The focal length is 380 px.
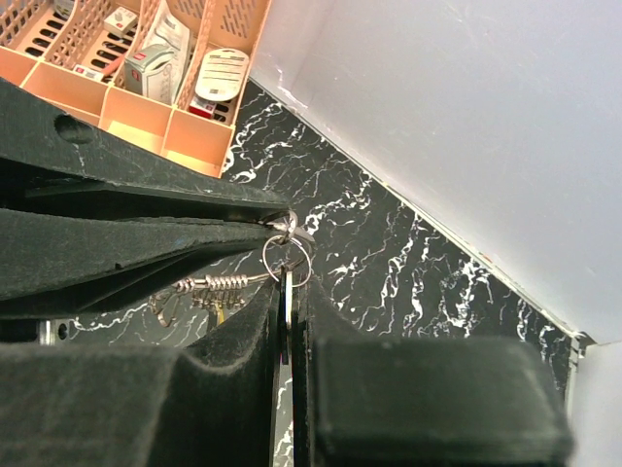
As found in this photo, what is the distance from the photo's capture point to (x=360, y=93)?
66.6 cm

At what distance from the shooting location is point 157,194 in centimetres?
11.6

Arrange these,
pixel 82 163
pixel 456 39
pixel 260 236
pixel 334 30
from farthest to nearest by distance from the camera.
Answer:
1. pixel 334 30
2. pixel 456 39
3. pixel 260 236
4. pixel 82 163

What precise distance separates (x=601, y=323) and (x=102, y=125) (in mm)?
915

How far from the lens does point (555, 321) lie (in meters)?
0.74

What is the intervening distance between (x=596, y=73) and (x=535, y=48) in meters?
0.08

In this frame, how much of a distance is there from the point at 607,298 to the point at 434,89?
0.49 m

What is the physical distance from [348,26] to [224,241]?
588 millimetres

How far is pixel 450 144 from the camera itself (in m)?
0.65

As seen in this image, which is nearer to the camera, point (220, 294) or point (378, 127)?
point (220, 294)

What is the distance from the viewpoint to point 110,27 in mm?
624

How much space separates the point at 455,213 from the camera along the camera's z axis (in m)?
0.73

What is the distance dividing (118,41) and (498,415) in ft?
2.50

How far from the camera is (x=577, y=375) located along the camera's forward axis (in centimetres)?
71.6

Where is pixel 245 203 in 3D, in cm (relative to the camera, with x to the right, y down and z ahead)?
(-2.4, -1.2, 13.6)

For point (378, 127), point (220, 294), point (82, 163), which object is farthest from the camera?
point (378, 127)

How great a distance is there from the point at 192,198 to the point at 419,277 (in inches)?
22.83

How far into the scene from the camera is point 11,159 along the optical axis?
85 millimetres

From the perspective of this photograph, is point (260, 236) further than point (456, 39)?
No

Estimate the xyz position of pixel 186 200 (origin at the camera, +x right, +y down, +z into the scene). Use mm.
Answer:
(-41, -12, 123)

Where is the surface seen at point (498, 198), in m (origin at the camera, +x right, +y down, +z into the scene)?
(0.328, -0.067, 0.669)

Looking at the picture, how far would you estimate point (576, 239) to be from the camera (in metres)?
0.65

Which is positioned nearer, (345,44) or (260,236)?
(260,236)
